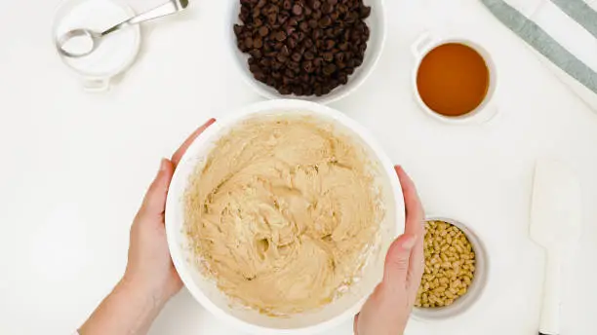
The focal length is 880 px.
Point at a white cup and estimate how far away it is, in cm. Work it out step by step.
Location: (489, 98)
Endpoints: (420, 36), (489, 120)
Size in pixels = √((489 - 420)² + (120 - 36)²) = 109 px
Physical size ≈ 11.3 cm
Depth = focal length × physical size / size in pixels = 880 × 11.3 / 109 = 91.2 cm
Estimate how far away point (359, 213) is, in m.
0.868
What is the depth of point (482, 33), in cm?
95.0
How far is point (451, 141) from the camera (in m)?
0.944
